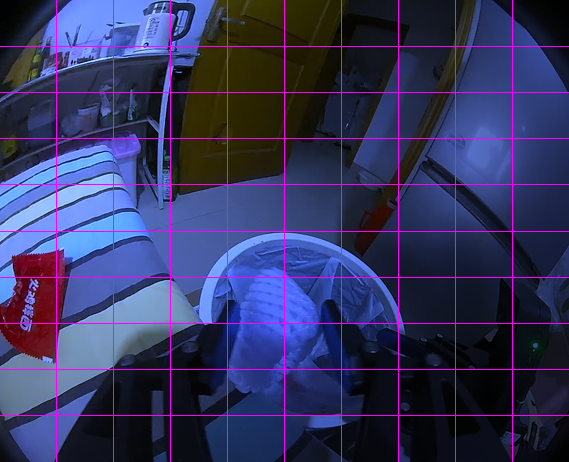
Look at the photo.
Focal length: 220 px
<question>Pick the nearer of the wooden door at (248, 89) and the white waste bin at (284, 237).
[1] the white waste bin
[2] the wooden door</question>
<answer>1</answer>
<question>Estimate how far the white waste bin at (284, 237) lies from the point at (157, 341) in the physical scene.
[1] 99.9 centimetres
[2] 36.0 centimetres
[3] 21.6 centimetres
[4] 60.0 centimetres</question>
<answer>3</answer>
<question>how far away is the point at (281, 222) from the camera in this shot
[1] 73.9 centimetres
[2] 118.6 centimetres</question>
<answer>2</answer>
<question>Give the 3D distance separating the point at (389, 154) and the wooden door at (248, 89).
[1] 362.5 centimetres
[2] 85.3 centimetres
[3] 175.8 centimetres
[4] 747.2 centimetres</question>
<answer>3</answer>
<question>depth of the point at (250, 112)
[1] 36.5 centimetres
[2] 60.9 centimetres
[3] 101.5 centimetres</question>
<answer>3</answer>
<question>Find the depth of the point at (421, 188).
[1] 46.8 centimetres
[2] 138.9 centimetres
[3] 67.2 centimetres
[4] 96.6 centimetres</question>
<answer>1</answer>
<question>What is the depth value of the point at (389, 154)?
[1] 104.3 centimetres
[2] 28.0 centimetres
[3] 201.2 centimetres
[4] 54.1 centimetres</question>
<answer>3</answer>
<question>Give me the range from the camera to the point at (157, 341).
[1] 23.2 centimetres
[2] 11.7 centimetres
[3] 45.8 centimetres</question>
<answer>2</answer>
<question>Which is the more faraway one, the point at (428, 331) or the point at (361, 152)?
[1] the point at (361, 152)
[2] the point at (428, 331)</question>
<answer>1</answer>
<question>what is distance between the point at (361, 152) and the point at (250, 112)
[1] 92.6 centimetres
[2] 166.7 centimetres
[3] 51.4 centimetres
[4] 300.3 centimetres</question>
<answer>2</answer>
